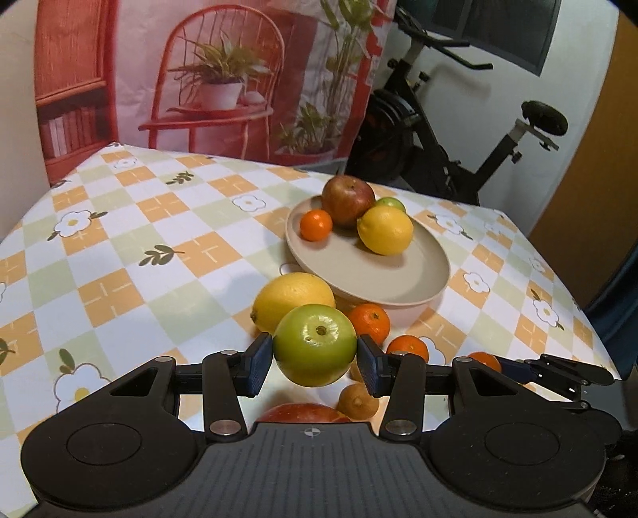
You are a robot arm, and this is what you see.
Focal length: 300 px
What depth would a depth sensor at the camera report for the exercise bike at <384, 153>?
1333 millimetres.
Which is closest to the camera between the lemon at <386, 229> and the green apple at <315, 338>?
The green apple.
Does the width of the lemon at <386, 229> exceed 100 millimetres? Answer yes or no.
No.
Work out how far the red apple at <346, 197> is from the camera's viewpoint.
337 millimetres.
